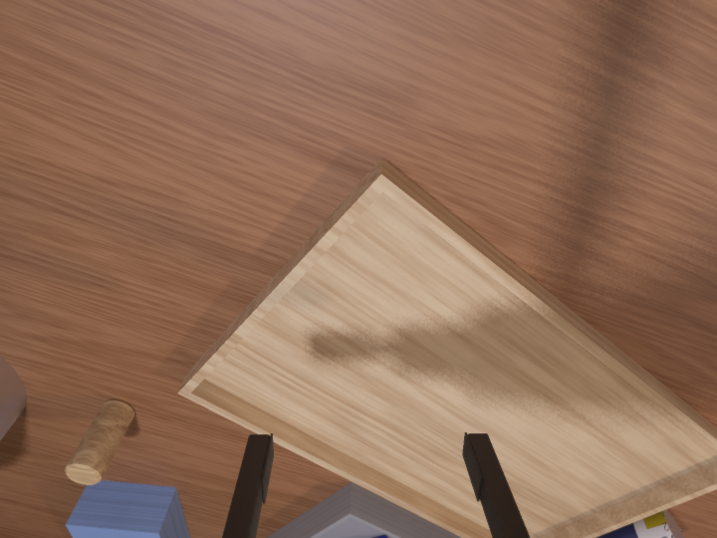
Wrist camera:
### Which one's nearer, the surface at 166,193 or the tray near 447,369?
The surface at 166,193.

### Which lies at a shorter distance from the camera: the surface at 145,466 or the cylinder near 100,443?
The cylinder near 100,443.

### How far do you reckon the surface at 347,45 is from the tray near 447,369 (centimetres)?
Approximately 15.5 cm.

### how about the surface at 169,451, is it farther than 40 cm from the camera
No.

